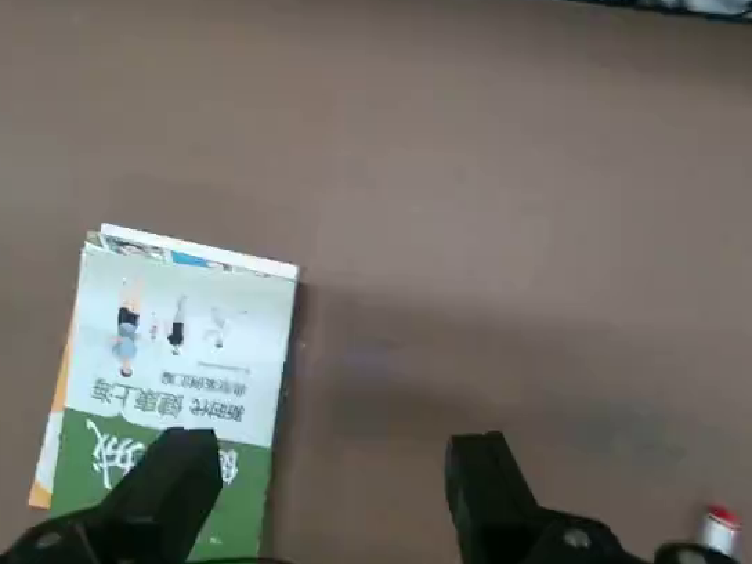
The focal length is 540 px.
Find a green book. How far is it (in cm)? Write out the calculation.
Location: (180, 335)
Endpoints: (67, 381), (277, 409)
Size in pixels = √((277 - 67)² + (409 - 381)²) = 212 px
True size ≈ 17.4 cm
Distance = focal length × true size / size in pixels = 540 × 17.4 / 212 = 44.3 cm
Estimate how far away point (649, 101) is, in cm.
40.1
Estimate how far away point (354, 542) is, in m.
0.431
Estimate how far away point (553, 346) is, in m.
0.411
